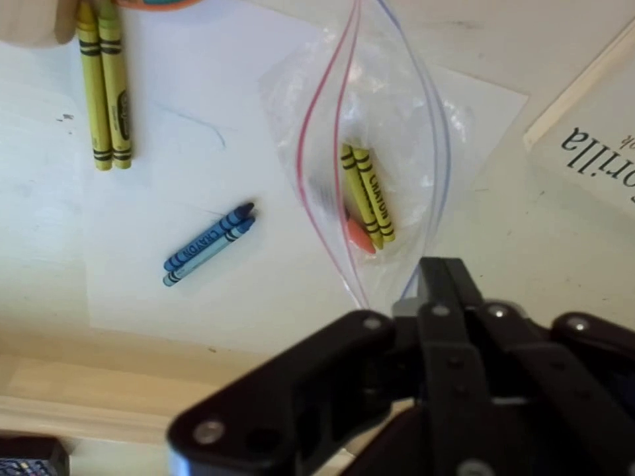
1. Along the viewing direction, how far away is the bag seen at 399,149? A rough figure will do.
approx. 26 centimetres
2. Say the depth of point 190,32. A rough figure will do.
approx. 22 centimetres
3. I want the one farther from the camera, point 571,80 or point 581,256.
point 581,256
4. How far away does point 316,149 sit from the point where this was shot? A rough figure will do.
approx. 27 centimetres
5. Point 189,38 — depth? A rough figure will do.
approx. 23 centimetres
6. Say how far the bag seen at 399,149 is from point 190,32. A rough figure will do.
approx. 12 centimetres
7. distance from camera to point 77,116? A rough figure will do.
approx. 26 centimetres
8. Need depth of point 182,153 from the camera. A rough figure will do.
approx. 27 centimetres
